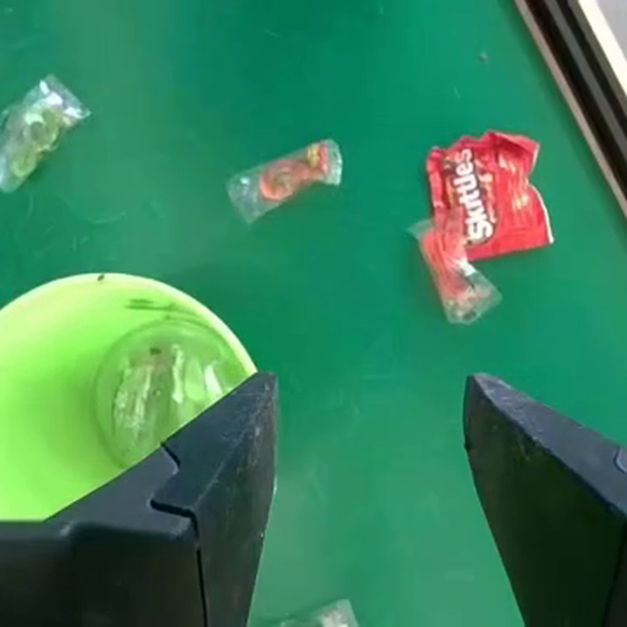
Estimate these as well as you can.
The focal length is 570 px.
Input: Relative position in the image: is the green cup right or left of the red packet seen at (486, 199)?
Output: Left
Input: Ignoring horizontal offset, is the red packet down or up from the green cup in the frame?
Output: Up
